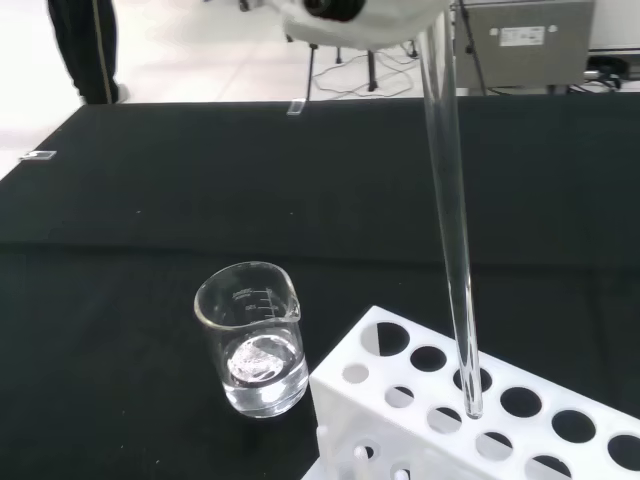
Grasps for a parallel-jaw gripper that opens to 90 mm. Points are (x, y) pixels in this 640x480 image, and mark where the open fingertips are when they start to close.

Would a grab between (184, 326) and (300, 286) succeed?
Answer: Yes

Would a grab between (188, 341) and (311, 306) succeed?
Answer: Yes

